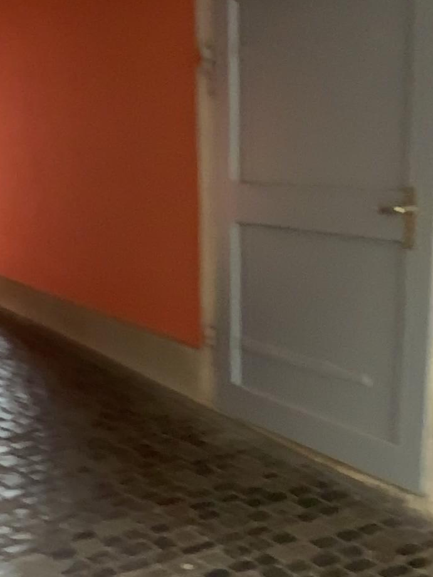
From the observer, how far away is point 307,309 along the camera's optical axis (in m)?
3.83

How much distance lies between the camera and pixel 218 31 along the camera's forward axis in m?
4.10

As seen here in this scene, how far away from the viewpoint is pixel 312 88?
367 centimetres

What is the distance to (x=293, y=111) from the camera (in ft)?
12.4

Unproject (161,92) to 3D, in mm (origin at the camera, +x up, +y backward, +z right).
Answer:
(879, -4597, -251)

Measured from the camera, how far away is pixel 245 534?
10.6 feet

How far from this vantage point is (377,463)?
3.56m

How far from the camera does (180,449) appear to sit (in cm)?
397

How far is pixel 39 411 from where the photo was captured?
14.4ft

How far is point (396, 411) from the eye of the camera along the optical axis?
3463 millimetres

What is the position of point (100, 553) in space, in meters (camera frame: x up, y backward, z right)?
(-0.84, -3.08, -0.37)

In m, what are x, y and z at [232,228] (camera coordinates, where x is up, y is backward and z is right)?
(0.25, -4.21, 0.06)
